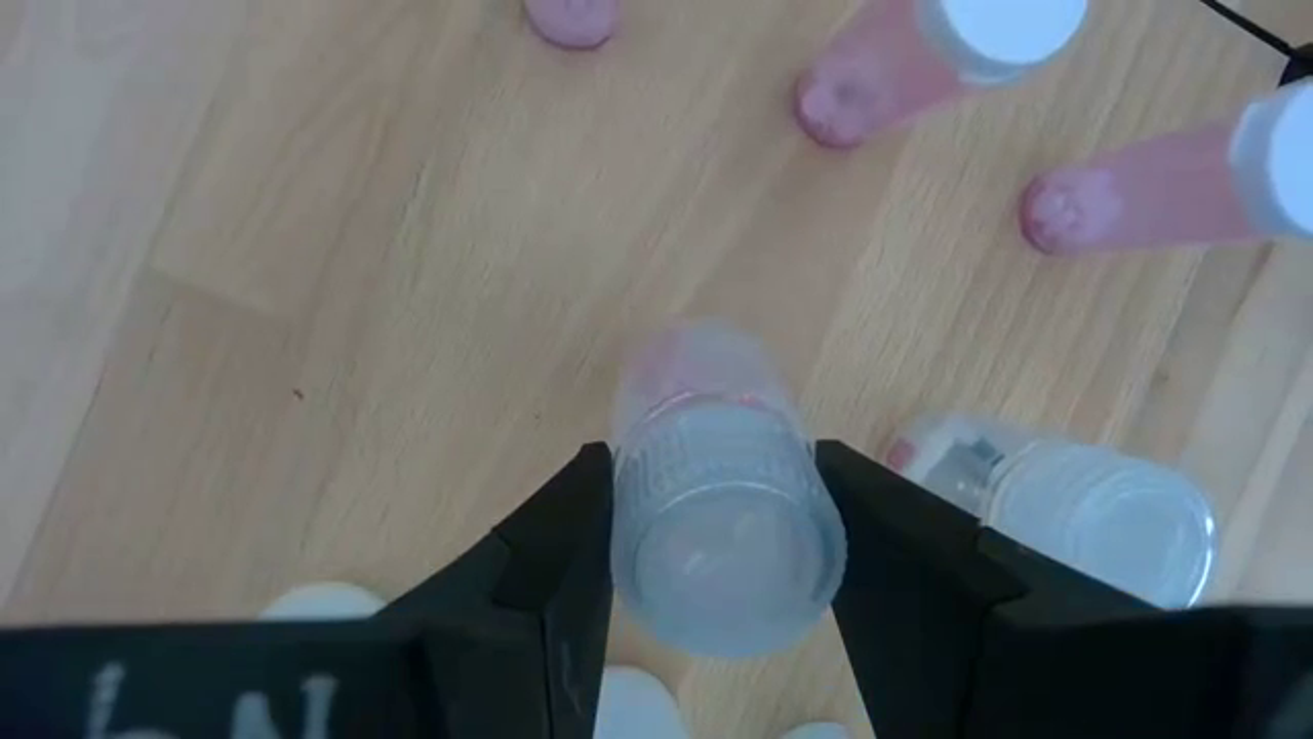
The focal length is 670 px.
If the aim is to nudge the pink bottle @ (918, 52) so it ends up nearer the pink tint @ (1145, 198), should the gripper contact the pink bottle @ (918, 52) on its left or right side from the camera's perspective? Left
Suppose the robot picks up the pink tint @ (1145, 198), then the pink bottle @ (918, 52). Which way does its hand move between the picks, right or left? Left
If the photo is trimmed a little at a time from the bottom, which of the pink bottle @ (918, 52) or the pink tint @ (1145, 198) gets cut off first? The pink tint
